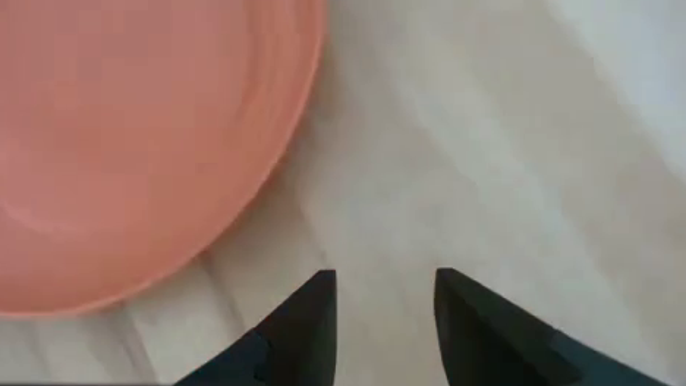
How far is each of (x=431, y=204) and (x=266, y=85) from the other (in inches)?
3.55

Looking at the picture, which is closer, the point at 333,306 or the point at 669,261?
the point at 333,306

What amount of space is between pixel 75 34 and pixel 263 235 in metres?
0.143

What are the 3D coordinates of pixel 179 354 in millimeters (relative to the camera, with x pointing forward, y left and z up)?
(209, 74, -73)

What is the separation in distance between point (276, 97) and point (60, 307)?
0.126 meters

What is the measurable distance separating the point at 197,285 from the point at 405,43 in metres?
0.146

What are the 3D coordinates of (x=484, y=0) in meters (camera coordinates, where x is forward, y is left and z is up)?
(0.214, -0.063, 0.086)

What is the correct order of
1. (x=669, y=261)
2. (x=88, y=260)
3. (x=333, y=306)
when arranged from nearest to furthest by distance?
(x=333, y=306), (x=669, y=261), (x=88, y=260)

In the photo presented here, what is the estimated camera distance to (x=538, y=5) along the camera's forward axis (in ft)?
0.688

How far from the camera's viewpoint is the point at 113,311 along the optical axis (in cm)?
21.9

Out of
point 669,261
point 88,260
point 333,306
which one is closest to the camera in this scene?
point 333,306

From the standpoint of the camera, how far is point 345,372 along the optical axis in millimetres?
195

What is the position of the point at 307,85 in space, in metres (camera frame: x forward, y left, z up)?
(0.197, 0.015, 0.044)

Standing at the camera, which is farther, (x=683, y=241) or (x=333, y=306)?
(x=683, y=241)

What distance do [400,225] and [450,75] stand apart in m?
0.070

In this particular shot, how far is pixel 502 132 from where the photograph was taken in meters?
0.202

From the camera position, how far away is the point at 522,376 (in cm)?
6.4

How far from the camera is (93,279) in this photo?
0.667 feet

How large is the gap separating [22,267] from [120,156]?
6.7 cm

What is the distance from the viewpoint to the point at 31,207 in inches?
8.81

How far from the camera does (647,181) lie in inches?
7.43

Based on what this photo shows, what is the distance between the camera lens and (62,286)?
7.95 inches
